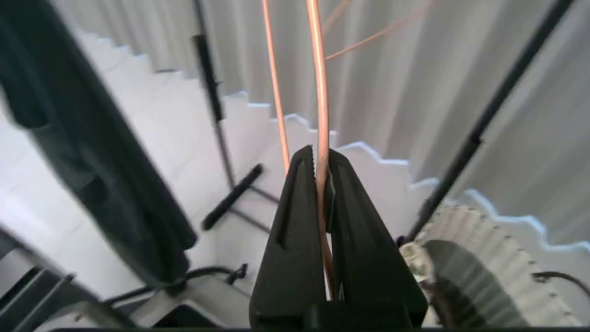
Estimate how far from the lens the spot at (252, 231) is.
(1) 0.83 meters (2) 1.26 meters
Answer: (2)
Quick one: depth of the spot at (217, 232)?
(1) 2.07 meters (2) 1.25 meters
Answer: (2)
the depth at the spot at (181, 29)?
(1) 2.50 meters (2) 1.69 meters
Answer: (2)
From where this photo was taken, how far away is the spot at (263, 92)?
(1) 3.62 meters (2) 1.74 meters
Answer: (2)
Is the spot at (481, 245) in front of the spot at (176, 78), as seen from the camera?
(1) Yes (2) No
Answer: (1)
Using depth, how far is the spot at (571, 180) from the spot at (252, 231)?
(1) 2.04 meters (2) 1.21 meters
Answer: (2)
Length of the straight line joining the spot at (176, 78) and the spot at (263, 92)?
(1) 2.48 meters (2) 1.26 meters (3) 0.64 meters
Answer: (3)
If I drew a straight line from the spot at (481, 245) to the spot at (217, 232), how long would it be?
(1) 0.95 meters (2) 1.65 meters
Answer: (1)
